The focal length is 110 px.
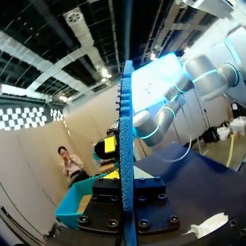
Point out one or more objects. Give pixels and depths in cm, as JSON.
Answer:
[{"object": "insole", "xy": [126, 154], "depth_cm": 6.2}]

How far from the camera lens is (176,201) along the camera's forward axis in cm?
35.3

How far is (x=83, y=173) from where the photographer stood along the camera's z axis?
1.739m

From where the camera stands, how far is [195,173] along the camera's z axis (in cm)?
46.2

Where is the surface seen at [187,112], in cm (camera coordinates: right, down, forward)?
(138.5, -24.7, 204.3)

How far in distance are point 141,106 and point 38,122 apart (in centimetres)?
535.2

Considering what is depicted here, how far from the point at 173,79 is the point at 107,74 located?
545.5 centimetres

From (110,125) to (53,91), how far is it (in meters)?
4.859

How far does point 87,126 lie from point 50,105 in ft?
16.474

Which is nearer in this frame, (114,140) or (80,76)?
(114,140)

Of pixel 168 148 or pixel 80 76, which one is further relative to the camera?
pixel 80 76

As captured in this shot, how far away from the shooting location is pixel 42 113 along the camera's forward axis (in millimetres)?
4810

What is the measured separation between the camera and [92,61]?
14.590 ft

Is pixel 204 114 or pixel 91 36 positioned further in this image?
pixel 91 36

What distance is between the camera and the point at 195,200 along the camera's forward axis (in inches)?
11.69

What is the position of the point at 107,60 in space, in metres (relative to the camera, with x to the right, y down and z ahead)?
(-0.836, -3.289, 5.029)

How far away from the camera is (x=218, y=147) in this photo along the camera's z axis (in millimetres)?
1433

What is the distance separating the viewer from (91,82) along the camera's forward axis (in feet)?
19.783
